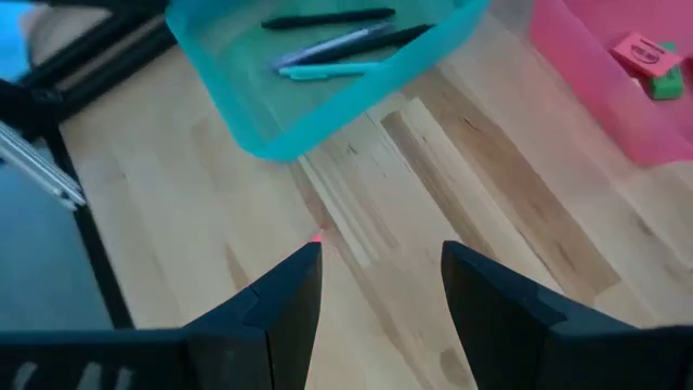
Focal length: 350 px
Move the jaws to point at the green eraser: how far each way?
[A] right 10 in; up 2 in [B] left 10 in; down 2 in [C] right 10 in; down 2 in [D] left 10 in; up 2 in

A

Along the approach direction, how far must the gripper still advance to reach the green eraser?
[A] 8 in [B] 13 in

A

